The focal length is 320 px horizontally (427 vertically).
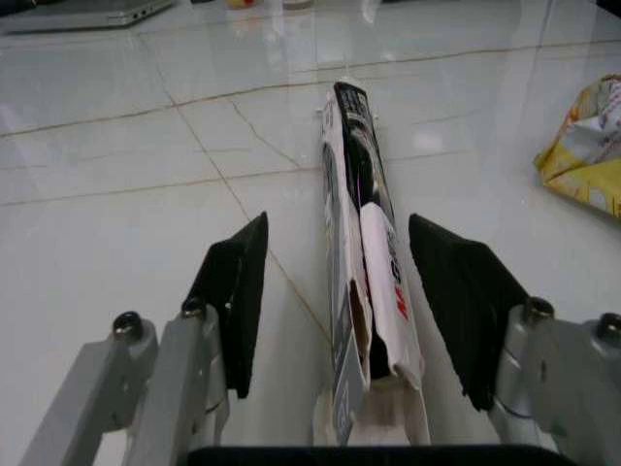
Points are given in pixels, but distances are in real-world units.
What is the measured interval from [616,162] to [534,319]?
11.5 centimetres

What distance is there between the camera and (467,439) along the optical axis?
0.321 ft

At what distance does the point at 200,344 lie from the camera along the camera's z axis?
6.9 centimetres

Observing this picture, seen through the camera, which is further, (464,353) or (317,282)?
(317,282)

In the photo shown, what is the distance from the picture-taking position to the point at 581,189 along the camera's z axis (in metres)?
0.15

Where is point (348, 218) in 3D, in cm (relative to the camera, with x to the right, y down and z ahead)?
(1.4, -0.4, 11.0)

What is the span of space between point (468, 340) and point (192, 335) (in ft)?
0.23

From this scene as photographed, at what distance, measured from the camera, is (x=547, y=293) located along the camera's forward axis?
0.391 ft

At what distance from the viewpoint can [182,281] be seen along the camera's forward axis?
0.462ft

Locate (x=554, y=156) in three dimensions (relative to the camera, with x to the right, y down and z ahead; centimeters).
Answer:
(12.4, -2.8, 15.6)

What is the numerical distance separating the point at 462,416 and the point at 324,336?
5.0 centimetres

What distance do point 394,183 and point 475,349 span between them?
0.10 meters

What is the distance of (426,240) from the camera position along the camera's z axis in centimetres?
10.9

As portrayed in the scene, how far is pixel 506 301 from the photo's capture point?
7.7 cm

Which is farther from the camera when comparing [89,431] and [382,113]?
[382,113]

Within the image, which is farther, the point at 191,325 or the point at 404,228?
the point at 404,228

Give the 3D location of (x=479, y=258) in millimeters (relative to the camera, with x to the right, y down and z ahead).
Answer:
(49, 6, 90)

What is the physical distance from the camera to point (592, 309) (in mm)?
113

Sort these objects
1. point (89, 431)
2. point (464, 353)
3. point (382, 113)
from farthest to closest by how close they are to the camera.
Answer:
point (382, 113) > point (464, 353) > point (89, 431)

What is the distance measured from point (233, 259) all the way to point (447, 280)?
2.53 inches

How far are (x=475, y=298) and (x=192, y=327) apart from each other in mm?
70

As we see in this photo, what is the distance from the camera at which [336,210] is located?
119 millimetres

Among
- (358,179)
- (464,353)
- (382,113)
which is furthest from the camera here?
(382,113)
